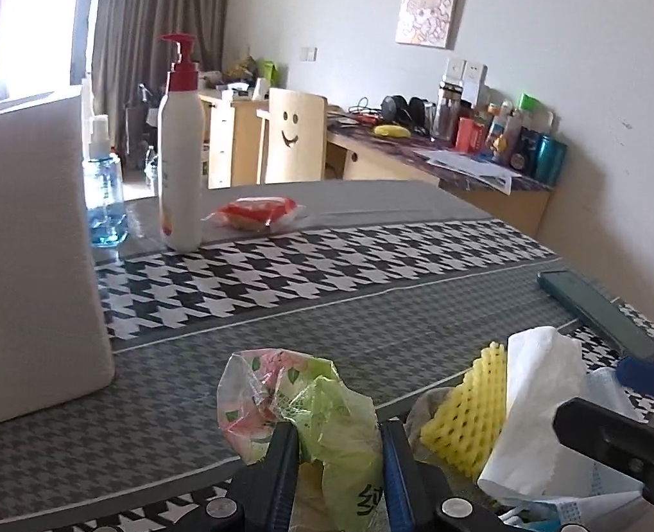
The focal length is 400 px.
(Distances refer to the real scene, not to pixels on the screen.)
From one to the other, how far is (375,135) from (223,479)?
1081 mm

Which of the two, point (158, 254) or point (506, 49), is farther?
point (506, 49)

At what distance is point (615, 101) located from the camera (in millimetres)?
863

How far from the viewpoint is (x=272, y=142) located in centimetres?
135.1

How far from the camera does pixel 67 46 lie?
101.39 inches

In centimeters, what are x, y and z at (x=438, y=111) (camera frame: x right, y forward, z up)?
(36.0, 121.8, 52.6)

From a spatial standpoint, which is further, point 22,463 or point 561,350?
point 561,350

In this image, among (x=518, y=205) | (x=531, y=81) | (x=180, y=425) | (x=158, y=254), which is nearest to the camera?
(x=180, y=425)

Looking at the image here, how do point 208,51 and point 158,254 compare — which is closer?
point 158,254

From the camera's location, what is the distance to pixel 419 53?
1.462 metres

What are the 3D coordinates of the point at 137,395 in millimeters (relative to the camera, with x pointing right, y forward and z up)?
(-109, 199, -70)

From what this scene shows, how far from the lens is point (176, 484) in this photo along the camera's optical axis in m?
0.155

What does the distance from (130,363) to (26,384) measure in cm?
7.1

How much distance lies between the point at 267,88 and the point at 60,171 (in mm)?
1894

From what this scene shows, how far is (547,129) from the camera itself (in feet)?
3.530

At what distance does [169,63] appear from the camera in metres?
3.068

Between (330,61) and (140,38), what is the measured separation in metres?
2.070

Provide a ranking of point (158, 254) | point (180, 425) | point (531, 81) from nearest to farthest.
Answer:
1. point (180, 425)
2. point (158, 254)
3. point (531, 81)

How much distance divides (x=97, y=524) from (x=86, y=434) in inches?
2.17

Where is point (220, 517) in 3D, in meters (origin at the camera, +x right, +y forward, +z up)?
(-0.023, 0.068, -0.051)

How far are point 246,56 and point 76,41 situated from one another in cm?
163.5

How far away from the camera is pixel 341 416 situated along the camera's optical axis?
0.355 ft

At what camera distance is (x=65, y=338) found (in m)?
0.169
